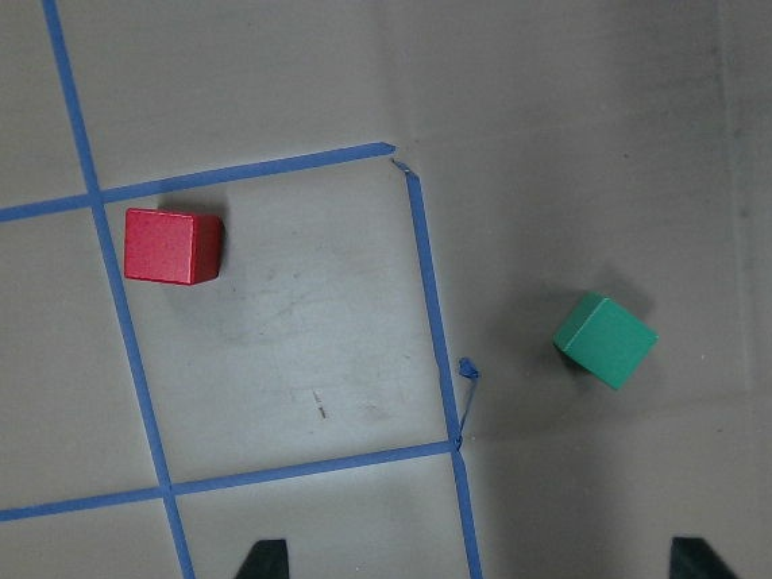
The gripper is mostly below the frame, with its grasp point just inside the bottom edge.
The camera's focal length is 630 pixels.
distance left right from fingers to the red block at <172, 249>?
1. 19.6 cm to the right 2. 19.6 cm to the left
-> 2.
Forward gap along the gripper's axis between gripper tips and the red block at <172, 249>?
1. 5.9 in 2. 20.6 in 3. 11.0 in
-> 3.
